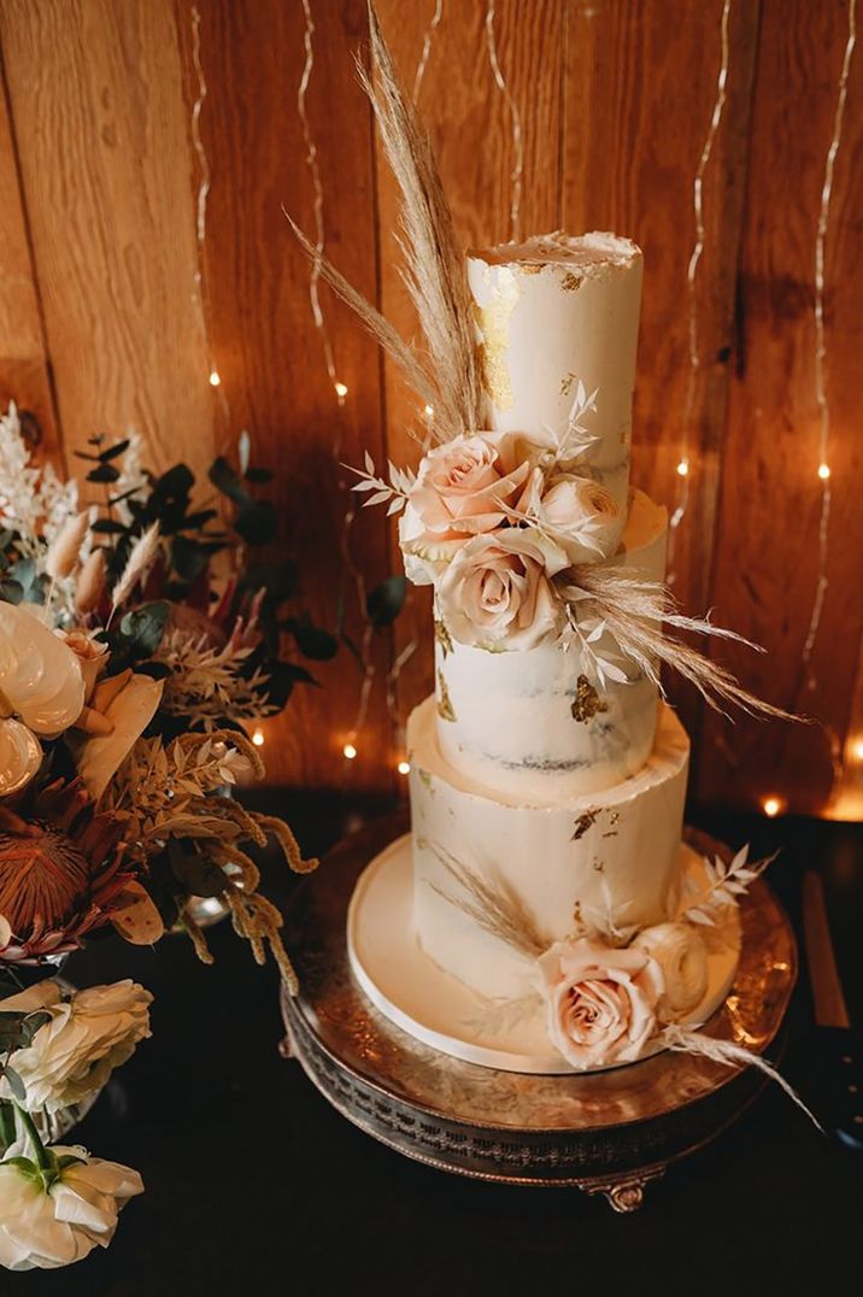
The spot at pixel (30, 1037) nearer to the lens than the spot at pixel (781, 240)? yep
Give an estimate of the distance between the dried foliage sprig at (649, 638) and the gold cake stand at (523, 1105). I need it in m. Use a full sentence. The dried foliage sprig at (649, 638) and the gold cake stand at (523, 1105) are 0.36 m apart.
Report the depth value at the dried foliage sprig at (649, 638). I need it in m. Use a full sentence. The dried foliage sprig at (649, 638) sits 1.22 m from the camera.
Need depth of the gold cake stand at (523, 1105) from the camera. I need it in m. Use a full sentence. The distance between the lens and the gold cake stand at (523, 1105) is 1.32 m.
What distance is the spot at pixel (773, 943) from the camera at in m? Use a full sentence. Seen from the camera, the spot at pixel (773, 943) lies at a depth of 1.47 m.
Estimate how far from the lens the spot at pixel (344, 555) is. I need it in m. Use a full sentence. The distance between the lens and the spot at pixel (344, 555) is 1.66 m.
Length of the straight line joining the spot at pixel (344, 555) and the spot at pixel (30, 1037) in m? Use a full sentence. Measured point to point, the spot at pixel (344, 555) and the spot at pixel (30, 1037) are 0.61 m apart.
